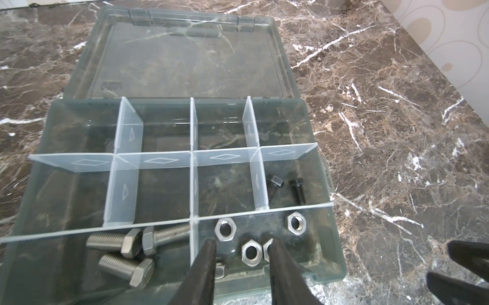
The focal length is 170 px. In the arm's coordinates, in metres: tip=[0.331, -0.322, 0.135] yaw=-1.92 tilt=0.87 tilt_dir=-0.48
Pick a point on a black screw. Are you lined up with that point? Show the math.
Black screw: pixel (296, 183)
Where the gripper would land if lowered vertically: (227, 240)
Offset right in the picture ≈ 0.087 m
Offset up in the picture ≈ 0.060 m
Picture right, in the arm's axes = (cos(yaw), sin(yaw)) = (cos(-1.92), sin(-1.92)) = (-0.342, -0.940)
Picture up, in the arm's axes = (-sin(yaw), cos(yaw)) = (0.940, -0.342)
Move = offset right × picture right + offset up × picture up = 0.087 × (-0.342, -0.940) + 0.060 × (0.940, -0.342) = (0.027, -0.102) m
Goal = tip + move = (0.331, -0.322) + (0.027, -0.102) = (0.358, -0.424) m
Length of the move = √(0.027² + (-0.102)²) = 0.106 m
Lined up (within 0.02 m)? 0.106 ≥ 0.02, so no
